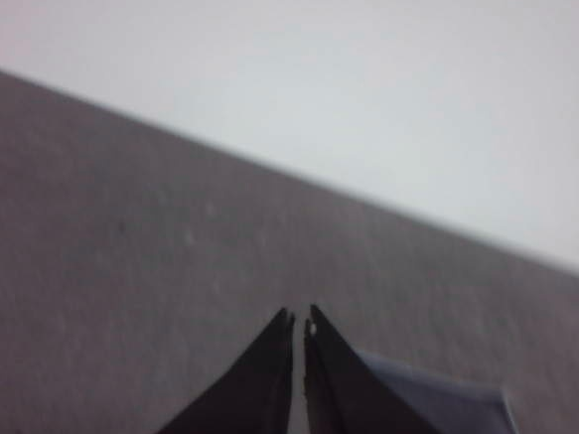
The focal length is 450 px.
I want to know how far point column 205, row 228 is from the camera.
Somewhere near 581 mm.
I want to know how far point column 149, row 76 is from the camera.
Somewhere near 696 mm.
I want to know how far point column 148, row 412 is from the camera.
Somewhere near 361 mm.
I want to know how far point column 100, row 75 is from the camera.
Somewhere near 691 mm.
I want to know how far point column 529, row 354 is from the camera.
Somewhere near 658 mm.
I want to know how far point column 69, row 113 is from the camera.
Somewhere near 670 mm.
